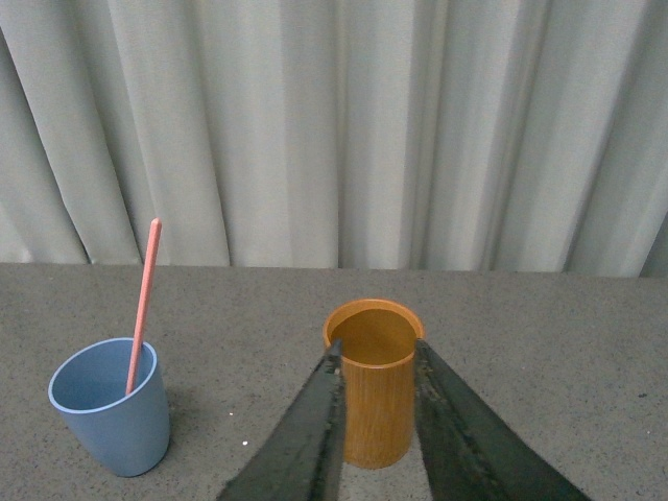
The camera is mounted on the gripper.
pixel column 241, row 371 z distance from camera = 46.8 cm
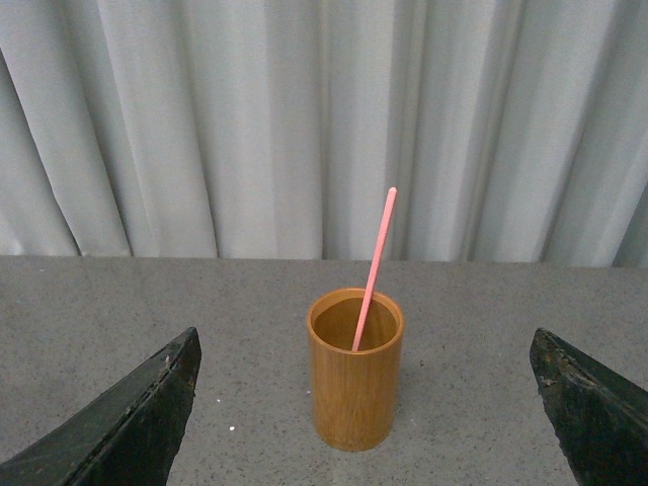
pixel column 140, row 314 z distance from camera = 53.8 cm
